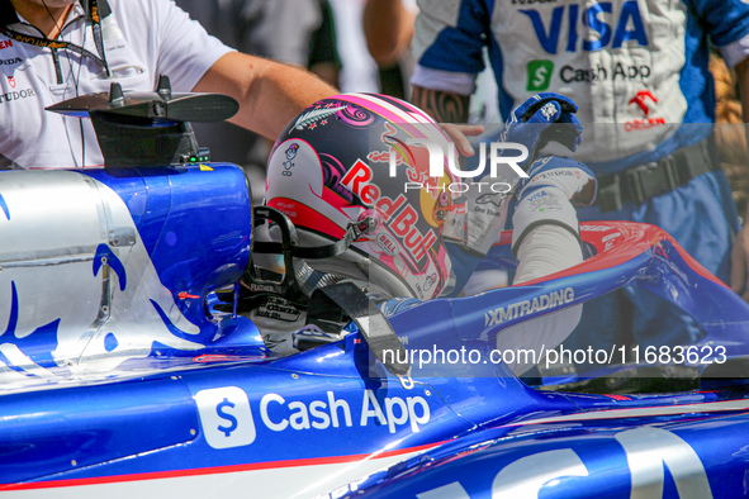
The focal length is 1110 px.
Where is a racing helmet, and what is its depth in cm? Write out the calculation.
Location: (369, 190)
Endpoints: (306, 109), (442, 289)
Span in the image = √((442 - 306)² + (289 - 109)²) = 226 px
Actual span ≈ 31.0 cm
Distance = focal length · actual span / span in the image = 1110 · 31.0 / 226 = 152.3 cm
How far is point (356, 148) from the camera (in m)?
1.519
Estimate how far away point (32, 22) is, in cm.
205.1
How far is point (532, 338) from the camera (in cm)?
136.1
